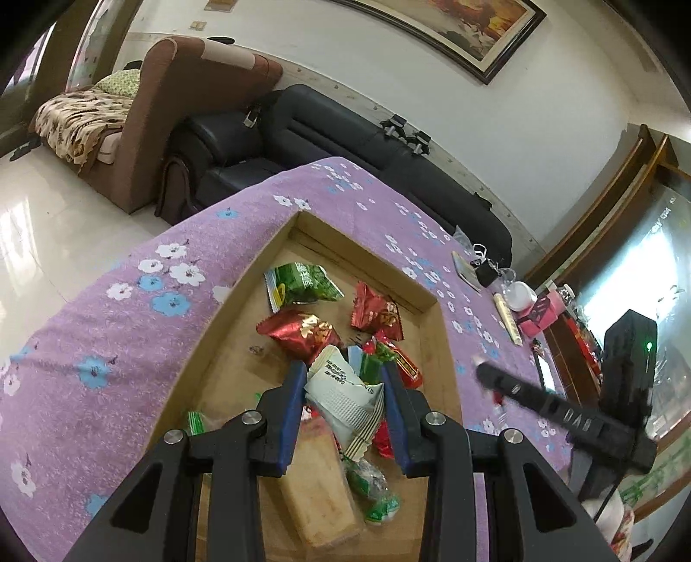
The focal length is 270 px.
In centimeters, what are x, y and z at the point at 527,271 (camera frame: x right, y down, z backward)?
(152.9, -22.0, -178.1)

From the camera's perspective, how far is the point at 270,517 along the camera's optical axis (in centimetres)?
10.9

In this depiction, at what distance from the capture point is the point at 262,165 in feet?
4.032

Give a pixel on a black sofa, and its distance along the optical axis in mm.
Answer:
(328, 130), 1286 mm

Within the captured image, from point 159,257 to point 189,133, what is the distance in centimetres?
114.4

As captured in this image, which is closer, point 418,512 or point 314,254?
point 418,512

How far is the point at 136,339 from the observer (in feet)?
0.414

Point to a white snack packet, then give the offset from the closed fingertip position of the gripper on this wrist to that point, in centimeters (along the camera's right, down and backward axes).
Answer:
(346,398), offset (0.2, 0.8, 2.4)

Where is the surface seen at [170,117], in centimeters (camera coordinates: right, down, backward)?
(-75.2, -79.4, -77.8)

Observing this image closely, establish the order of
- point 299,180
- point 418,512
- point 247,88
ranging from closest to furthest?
point 418,512 < point 299,180 < point 247,88

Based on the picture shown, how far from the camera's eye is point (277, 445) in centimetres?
6.6

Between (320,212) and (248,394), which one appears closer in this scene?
(248,394)

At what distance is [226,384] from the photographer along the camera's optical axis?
15.3 centimetres

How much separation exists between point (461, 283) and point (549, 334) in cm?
110.2

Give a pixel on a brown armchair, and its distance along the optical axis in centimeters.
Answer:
(182, 113), 81.9 centimeters

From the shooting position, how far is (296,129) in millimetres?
1281

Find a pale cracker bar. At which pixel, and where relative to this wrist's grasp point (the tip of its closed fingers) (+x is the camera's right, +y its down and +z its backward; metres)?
(320, 480), offset (-0.011, 0.065, 0.010)

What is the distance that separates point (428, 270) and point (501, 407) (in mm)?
272

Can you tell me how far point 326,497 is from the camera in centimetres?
11.7

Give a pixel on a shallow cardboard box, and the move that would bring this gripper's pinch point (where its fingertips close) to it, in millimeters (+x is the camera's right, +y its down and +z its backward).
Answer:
(246, 279), offset (-67, -48, -50)

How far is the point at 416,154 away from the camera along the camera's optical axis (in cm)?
135.5

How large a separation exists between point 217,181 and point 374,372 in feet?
3.671
